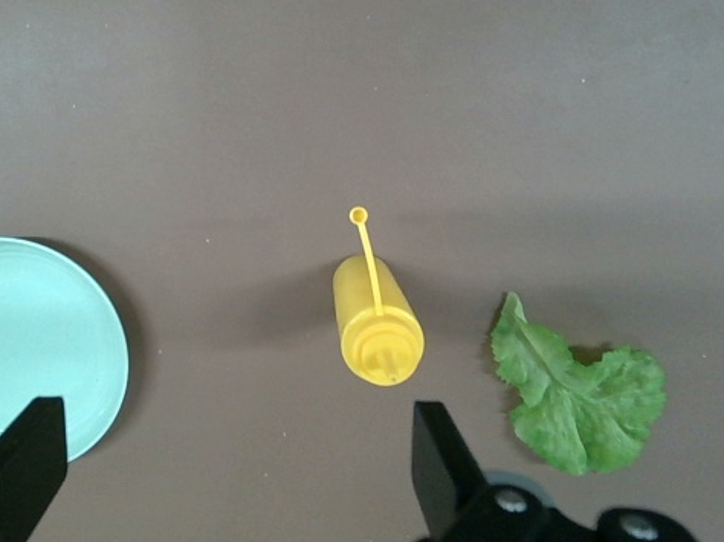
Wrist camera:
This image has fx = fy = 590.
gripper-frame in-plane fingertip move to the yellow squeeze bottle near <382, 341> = right by 6.7 cm, down by 3.8 cm
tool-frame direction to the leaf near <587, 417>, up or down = down
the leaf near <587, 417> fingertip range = 41.7 cm
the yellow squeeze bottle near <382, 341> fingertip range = 17.7 cm
